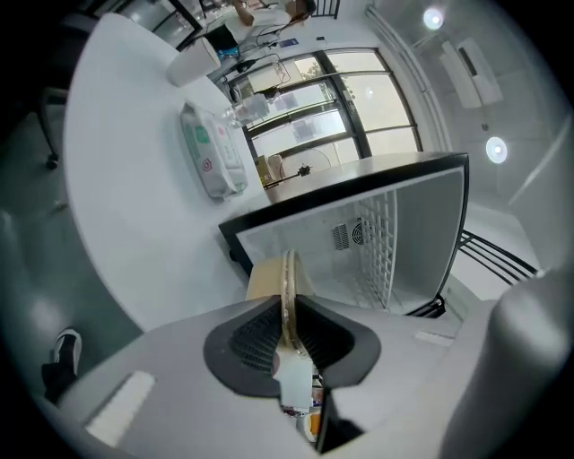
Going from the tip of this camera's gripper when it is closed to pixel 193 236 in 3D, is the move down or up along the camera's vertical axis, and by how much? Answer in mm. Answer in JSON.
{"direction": "up", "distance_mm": 44}

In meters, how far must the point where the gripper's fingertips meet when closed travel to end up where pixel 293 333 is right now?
0.04

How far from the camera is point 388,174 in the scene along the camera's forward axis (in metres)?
0.14

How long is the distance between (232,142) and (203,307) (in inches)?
11.68

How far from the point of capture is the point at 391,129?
232.8 cm

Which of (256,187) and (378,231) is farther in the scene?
(256,187)

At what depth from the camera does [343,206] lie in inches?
14.74

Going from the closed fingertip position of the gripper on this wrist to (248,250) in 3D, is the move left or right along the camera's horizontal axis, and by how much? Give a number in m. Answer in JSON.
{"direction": "left", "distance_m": 0.068}

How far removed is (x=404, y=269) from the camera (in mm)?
381

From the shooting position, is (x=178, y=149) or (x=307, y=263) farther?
(x=307, y=263)

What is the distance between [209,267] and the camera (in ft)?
0.58

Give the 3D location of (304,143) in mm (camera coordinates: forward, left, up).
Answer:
(2754, -397, 1941)

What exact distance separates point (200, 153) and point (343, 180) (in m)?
0.22

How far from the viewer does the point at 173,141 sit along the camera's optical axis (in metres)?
0.15

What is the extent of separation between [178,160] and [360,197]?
10.53 inches

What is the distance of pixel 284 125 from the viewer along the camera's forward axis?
265.7 cm

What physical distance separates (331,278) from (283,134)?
326.5 cm

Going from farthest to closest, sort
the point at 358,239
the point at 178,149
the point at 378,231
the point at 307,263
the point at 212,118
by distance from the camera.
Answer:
the point at 307,263 → the point at 358,239 → the point at 378,231 → the point at 212,118 → the point at 178,149

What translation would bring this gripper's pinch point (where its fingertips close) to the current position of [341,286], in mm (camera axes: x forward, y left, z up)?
(337, -187, -153)

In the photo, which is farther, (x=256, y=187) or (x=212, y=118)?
(x=256, y=187)

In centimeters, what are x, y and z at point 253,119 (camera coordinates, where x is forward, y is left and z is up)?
(41.5, 12.5, 40.9)

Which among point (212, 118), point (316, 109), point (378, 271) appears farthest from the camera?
point (316, 109)

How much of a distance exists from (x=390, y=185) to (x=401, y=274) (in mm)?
408

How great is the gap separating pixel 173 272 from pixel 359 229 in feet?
1.46

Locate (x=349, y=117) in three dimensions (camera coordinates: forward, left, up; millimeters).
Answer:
(2429, -1435, 2574)

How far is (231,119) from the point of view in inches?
15.38

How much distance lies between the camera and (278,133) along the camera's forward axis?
2727mm
